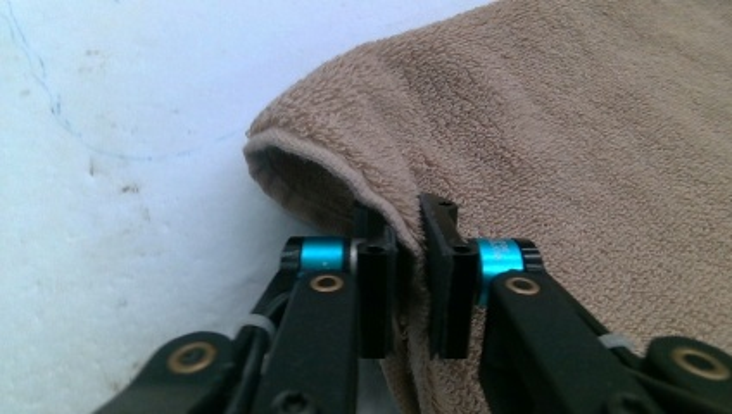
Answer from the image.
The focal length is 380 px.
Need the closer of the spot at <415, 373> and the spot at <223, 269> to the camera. The spot at <415, 373>.
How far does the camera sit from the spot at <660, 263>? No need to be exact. ~0.11m.
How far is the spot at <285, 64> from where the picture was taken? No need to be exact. ~0.15m.
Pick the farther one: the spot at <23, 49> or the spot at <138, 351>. The spot at <23, 49>.
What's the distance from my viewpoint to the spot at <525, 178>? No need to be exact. ~0.12m.
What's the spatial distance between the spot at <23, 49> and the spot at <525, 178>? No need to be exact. ~0.18m.
